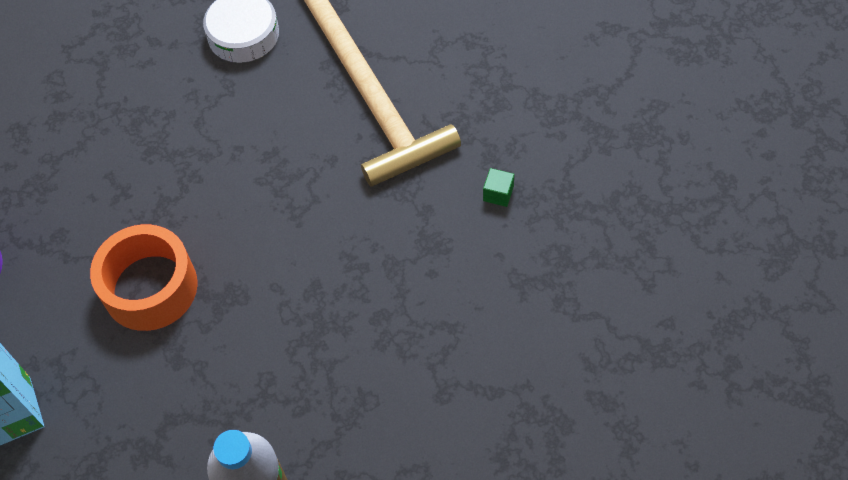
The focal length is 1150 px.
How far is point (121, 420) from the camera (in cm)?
114.0
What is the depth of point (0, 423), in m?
1.097
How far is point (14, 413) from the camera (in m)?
1.093
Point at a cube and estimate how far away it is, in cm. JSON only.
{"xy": [498, 187], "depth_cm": 122.2}
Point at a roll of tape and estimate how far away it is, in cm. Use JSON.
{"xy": [130, 252], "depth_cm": 121.1}
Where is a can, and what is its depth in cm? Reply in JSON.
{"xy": [241, 29], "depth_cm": 133.3}
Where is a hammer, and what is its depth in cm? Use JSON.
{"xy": [381, 106], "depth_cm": 128.3}
